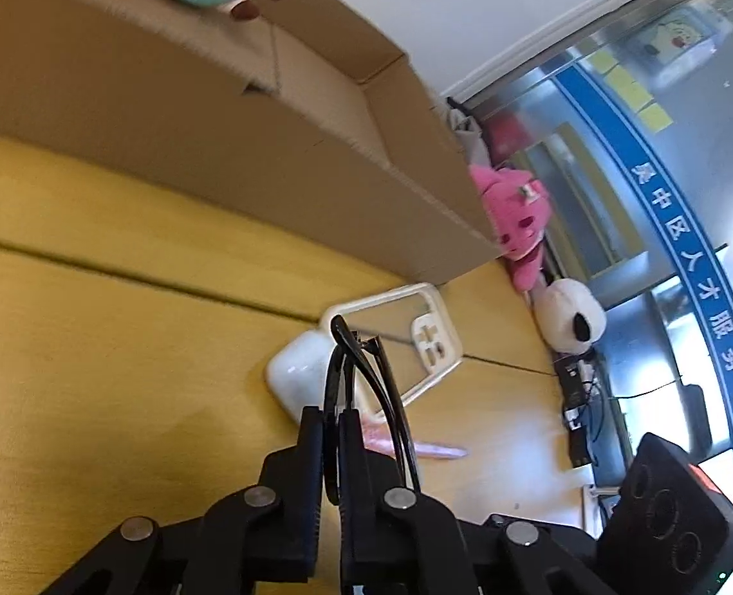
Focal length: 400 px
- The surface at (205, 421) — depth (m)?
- 0.148 m.
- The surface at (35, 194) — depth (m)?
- 0.118 m.
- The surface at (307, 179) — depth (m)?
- 0.194 m.
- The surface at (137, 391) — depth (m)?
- 0.129 m.
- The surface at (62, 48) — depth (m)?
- 0.085 m.
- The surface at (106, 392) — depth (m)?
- 0.119 m.
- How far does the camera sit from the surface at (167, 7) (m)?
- 0.238 m.
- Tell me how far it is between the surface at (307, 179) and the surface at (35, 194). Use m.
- 0.133 m.
